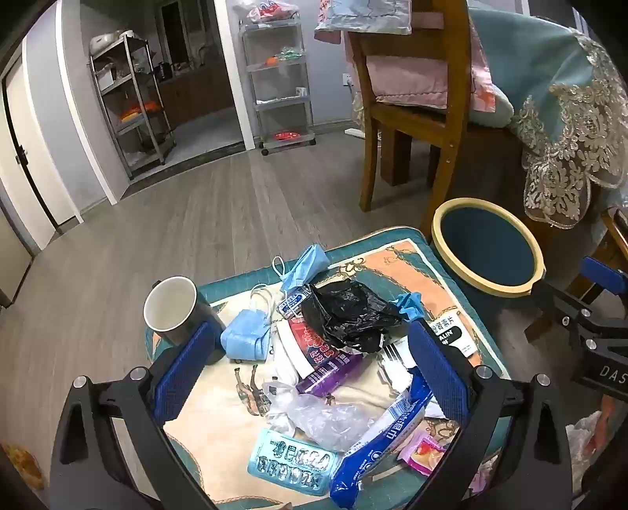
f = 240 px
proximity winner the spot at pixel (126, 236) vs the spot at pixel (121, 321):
spot at pixel (121, 321)
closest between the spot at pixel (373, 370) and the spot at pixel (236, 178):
spot at pixel (373, 370)
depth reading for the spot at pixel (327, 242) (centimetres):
78.9
